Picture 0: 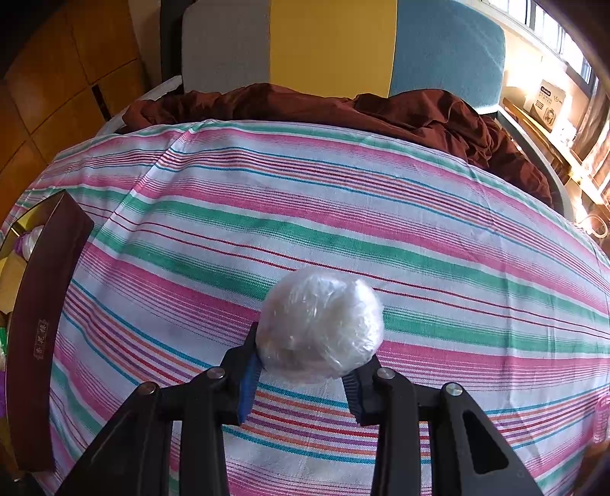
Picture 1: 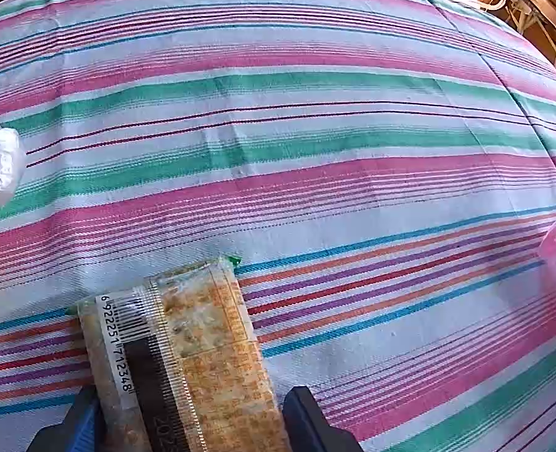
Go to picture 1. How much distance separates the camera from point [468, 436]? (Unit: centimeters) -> 12
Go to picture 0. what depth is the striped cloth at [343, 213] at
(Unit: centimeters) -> 17
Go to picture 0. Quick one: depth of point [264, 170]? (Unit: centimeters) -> 19
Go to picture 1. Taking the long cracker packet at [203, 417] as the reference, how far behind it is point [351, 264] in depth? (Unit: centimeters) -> 5
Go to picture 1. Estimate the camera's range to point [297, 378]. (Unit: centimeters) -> 12
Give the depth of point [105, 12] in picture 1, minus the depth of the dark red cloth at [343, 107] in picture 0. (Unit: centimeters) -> -5
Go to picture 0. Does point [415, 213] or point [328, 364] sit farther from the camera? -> point [415, 213]
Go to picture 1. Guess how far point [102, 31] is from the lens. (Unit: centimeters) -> 18
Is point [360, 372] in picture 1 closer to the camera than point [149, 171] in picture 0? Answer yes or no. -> Yes
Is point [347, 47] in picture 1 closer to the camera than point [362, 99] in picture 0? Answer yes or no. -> Yes
